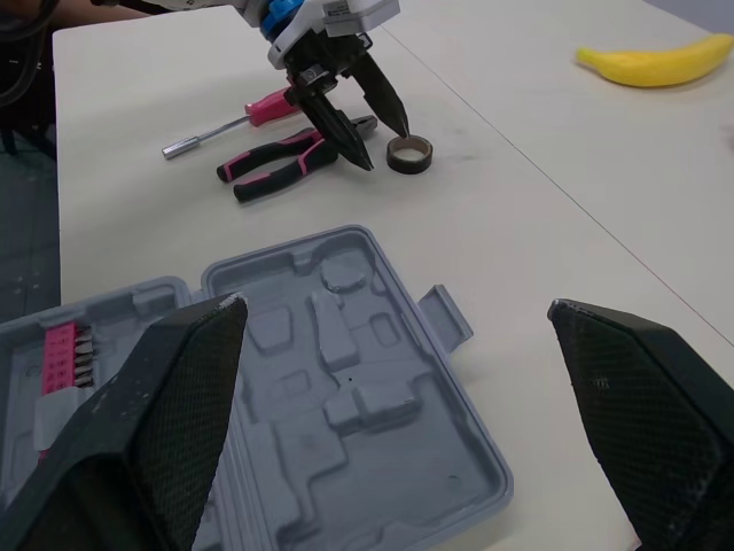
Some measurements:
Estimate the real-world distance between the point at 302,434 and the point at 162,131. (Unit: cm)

32.9 cm

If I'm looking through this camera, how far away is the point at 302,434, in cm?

23.4 cm

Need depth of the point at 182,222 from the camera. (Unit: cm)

34.3 cm

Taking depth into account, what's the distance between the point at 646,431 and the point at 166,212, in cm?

35.4 cm

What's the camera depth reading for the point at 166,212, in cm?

35.0 cm

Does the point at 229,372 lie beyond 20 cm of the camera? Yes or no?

No

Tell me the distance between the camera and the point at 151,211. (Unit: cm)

35.1 cm

